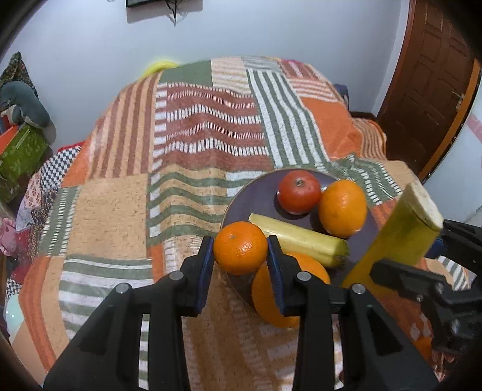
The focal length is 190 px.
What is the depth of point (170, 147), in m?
0.25
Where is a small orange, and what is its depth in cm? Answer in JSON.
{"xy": [239, 247], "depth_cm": 10.0}
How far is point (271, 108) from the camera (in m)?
0.33
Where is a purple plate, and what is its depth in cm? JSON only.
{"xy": [241, 201], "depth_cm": 20.8}
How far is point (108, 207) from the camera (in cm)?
20.1
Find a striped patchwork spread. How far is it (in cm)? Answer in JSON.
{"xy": [195, 136], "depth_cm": 26.0}
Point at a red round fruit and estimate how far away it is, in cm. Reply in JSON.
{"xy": [298, 190], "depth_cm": 18.7}
